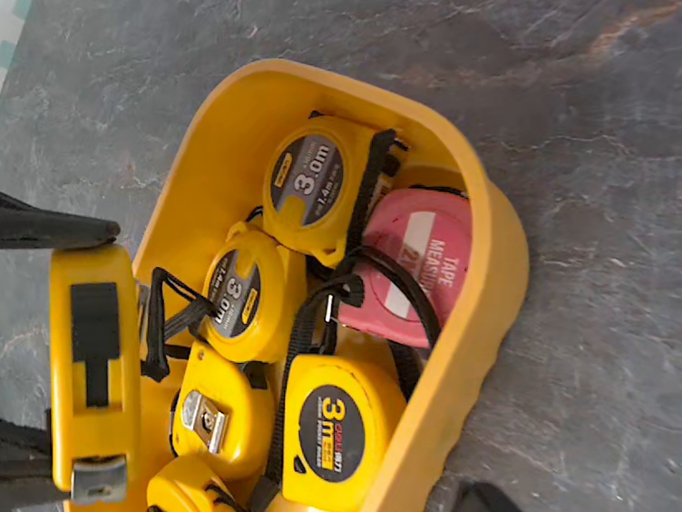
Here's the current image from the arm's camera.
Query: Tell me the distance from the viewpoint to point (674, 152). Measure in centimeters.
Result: 23.8 cm.
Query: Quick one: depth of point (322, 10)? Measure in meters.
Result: 0.343 m.
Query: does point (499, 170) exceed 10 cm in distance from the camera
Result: Yes.
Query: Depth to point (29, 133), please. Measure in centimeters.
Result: 55.0 cm.
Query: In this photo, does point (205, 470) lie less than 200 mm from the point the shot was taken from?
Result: No.
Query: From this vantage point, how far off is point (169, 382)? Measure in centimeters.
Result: 33.5 cm.
